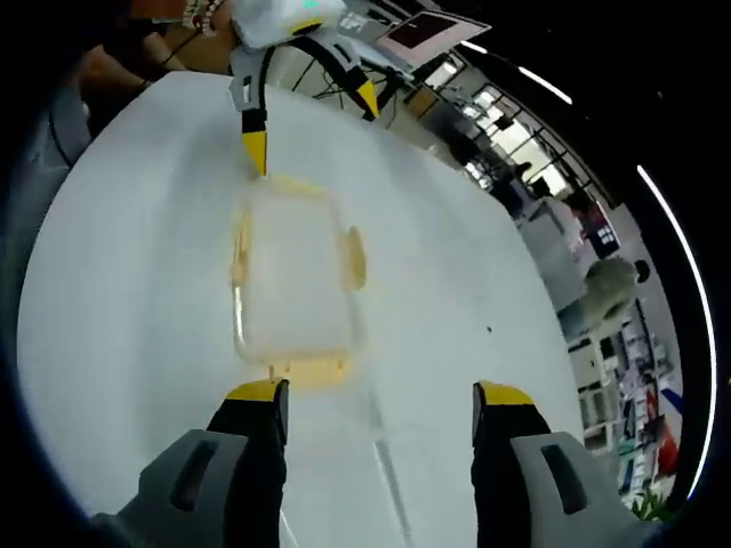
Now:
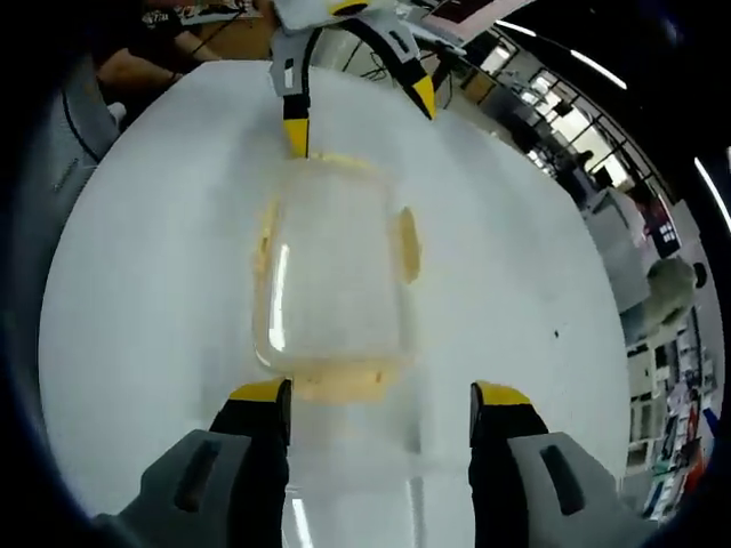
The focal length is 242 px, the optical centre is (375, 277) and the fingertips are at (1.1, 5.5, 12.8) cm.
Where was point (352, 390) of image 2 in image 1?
[317, 375]
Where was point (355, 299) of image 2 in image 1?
[314, 303]
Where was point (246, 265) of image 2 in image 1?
[219, 274]
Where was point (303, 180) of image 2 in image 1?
[263, 199]
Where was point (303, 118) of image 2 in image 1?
[260, 130]
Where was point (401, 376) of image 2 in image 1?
[356, 365]
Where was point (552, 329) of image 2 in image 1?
[484, 325]
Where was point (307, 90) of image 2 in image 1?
[264, 105]
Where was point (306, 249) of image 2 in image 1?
[272, 261]
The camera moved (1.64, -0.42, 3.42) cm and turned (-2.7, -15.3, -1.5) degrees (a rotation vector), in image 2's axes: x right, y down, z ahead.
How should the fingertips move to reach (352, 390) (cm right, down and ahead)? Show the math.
Same point in image 1: (317, 375)
Lens distortion: too large to triangulate
Depth by eye: about 14.2 cm
Right of the camera: about -1.5 cm
Down from the camera: about 7.2 cm
Offset = (right, down, depth) - fingertips = (-1.5, 7.2, 14.2) - (1.1, 5.5, 12.8) = (-2.6, 1.7, 1.4) cm
Would the fingertips close on that exact spot? maybe
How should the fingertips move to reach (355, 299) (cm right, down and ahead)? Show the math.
Same point in image 1: (314, 303)
Lens distortion: small
Corrected for the turn = (314, 303) rotated by (2.7, 15.3, 1.5) degrees = (379, 290)
Parallax in x = 379 - 355 = 24 px
Pixels from centre = 379 - 375 = 4 px
Depth = (focal length * move right - pixels from centre * move ahead) / parallax = (242 * 1.64 - 4 * 3.42) / 24 = (396.88 - 13.68) / 24 = 383.2 / 24 = 16.0 cm
Right of the camera = (x - centre x) * depth / focal length = (355 - 375) * 16.0 / 242 = -1.3 cm
Down from the camera = (y - centre y) * depth / focal length = (299 - 277) * 16.0 / 242 = 1.5 cm
Offset = (right, down, depth) - fingertips = (-1.3, 1.5, 16.0) - (1.1, 5.5, 12.8) = (-2.4, -4.0, 3.2) cm
Would the fingertips close on that exact spot? no
